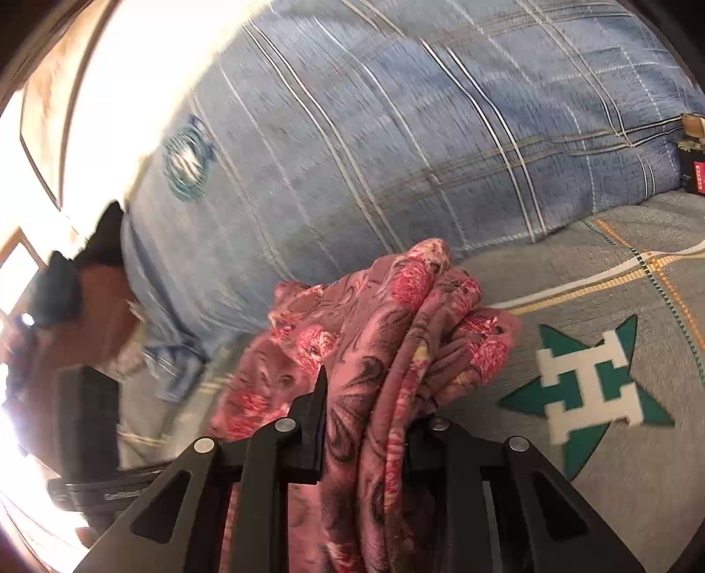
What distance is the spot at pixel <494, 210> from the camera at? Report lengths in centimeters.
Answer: ~24.5 centimeters
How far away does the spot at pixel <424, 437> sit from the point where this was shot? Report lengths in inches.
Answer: ~2.9 inches
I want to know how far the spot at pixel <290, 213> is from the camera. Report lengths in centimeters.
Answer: ~32.9 centimeters
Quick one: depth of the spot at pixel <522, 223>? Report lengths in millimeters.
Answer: ~232 millimeters
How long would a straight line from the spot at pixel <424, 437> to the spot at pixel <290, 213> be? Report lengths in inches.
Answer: ~12.4 inches
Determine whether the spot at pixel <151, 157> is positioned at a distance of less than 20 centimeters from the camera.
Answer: no
